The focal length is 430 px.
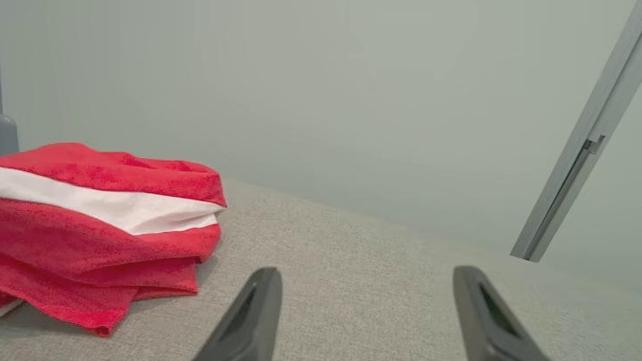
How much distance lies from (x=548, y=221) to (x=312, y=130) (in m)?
0.465

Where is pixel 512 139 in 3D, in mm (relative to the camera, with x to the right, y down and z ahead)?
(325, -69, 722)

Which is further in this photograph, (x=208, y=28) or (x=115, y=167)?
(x=208, y=28)

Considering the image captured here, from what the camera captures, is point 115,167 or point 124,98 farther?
point 124,98

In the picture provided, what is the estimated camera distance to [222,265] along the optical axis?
0.334m

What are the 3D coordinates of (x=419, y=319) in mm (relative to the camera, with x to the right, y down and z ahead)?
(73, 105, 317)

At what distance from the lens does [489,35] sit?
67.5 cm

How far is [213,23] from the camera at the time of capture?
0.735 metres

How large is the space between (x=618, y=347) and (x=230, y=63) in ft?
2.182

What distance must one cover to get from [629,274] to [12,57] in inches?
46.48

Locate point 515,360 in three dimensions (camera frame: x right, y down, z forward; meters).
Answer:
(0.033, 0.031, 0.070)

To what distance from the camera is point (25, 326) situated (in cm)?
25.1

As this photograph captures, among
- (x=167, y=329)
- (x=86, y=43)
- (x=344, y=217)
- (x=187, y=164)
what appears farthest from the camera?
(x=86, y=43)

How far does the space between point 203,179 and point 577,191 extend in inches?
26.67

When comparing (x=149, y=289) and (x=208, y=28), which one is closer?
(x=149, y=289)

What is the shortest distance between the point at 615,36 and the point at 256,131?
59.9 cm

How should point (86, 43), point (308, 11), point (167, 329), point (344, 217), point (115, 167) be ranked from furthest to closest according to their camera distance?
point (86, 43) → point (308, 11) → point (344, 217) → point (115, 167) → point (167, 329)

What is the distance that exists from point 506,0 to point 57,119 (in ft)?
2.553

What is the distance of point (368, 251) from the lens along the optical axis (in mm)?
407

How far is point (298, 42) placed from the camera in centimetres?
72.5

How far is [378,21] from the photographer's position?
695mm

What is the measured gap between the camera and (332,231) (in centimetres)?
43.4

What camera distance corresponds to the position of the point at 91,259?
245 millimetres
